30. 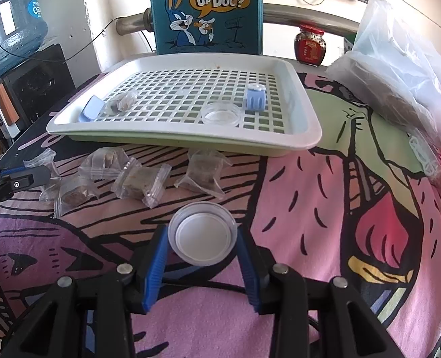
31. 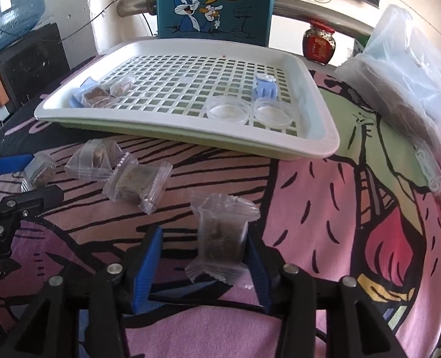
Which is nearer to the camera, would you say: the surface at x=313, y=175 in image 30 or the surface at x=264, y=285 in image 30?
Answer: surface at x=264, y=285 in image 30
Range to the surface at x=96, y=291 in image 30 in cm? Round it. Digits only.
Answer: 6
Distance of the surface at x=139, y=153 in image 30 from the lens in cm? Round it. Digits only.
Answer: 20
